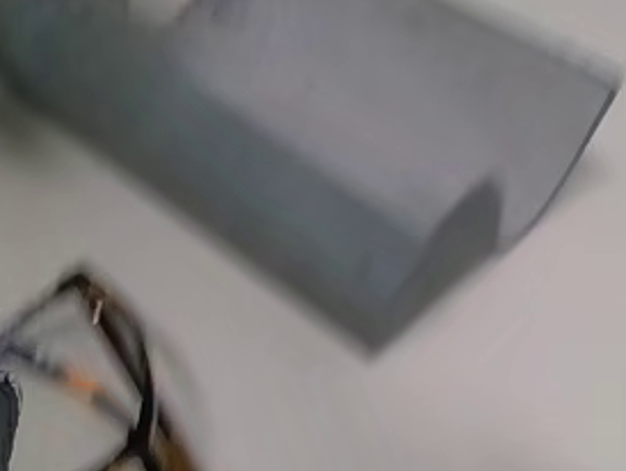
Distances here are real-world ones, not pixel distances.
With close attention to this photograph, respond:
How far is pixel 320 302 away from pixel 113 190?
7.3cm

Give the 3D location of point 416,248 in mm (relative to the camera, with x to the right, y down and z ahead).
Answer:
(25, 3, 225)

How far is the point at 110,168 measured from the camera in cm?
27.4

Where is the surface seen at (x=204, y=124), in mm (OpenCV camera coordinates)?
(-29, -29, 245)

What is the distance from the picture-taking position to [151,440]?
199 mm

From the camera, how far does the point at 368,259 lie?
8.98 inches

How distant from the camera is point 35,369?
0.21 m

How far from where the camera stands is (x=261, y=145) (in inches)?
9.45

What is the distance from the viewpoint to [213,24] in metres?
0.33

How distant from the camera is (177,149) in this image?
0.25 metres

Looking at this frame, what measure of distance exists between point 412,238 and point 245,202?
46 mm

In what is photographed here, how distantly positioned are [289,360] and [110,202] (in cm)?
7.6

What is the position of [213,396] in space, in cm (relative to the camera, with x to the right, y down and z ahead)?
(-2.4, 3.8, 21.2)

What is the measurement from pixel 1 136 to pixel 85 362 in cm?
9.7

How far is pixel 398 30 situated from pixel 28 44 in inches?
5.22

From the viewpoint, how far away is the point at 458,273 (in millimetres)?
257

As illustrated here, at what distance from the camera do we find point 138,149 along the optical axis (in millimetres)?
258
